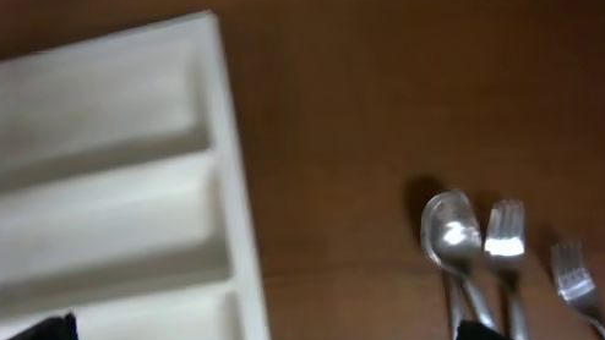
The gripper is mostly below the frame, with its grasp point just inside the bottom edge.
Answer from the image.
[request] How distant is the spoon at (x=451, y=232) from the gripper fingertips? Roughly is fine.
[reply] Close to 27cm.
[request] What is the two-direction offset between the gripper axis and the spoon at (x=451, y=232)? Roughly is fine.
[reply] You'd move 15cm to the right and 9cm down.
